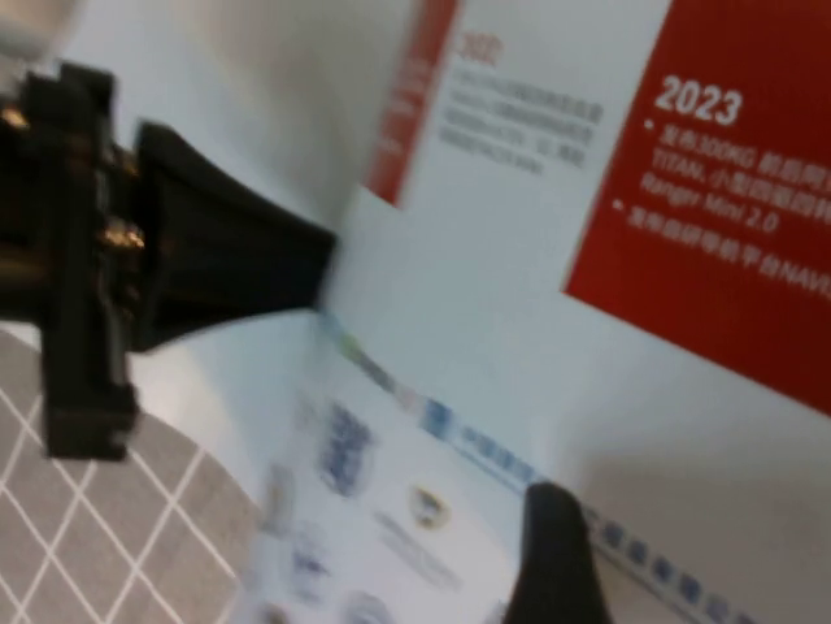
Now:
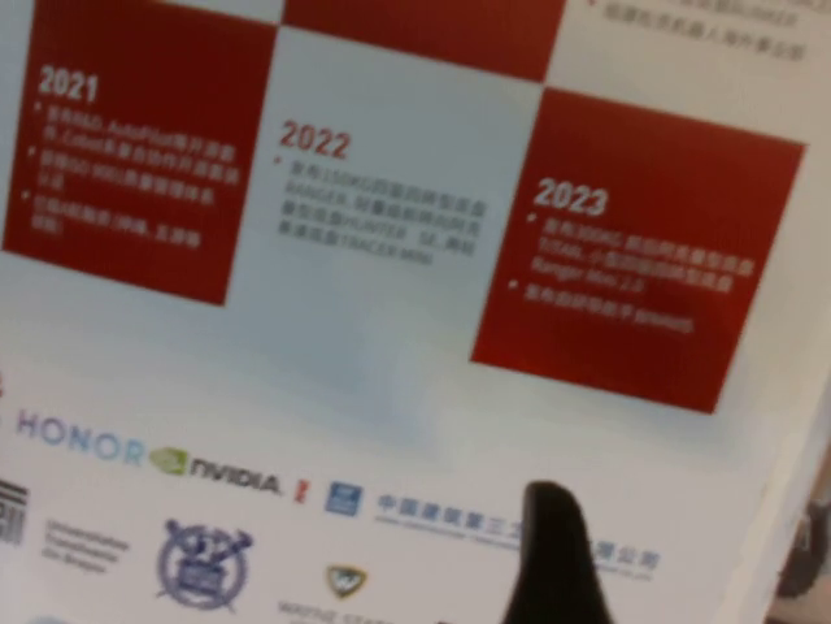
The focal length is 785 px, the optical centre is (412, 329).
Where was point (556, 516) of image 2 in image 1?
on the gripper
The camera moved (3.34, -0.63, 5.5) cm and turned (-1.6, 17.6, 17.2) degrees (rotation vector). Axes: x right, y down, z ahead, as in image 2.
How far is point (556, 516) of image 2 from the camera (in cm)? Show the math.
Match in image 1: it moves with the camera, so can't triangulate
Depth ≈ 10.3 cm
